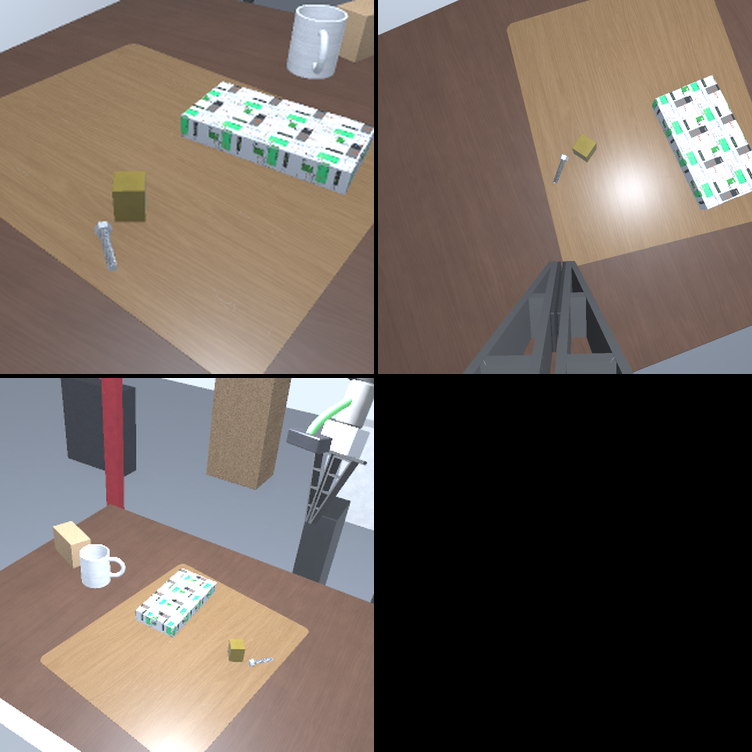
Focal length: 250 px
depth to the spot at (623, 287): 15.2 inches
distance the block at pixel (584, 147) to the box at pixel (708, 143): 7.3 inches
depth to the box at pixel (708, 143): 14.3 inches
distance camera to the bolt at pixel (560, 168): 16.1 inches
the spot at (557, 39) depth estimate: 17.6 inches
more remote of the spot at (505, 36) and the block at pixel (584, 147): the spot at (505, 36)
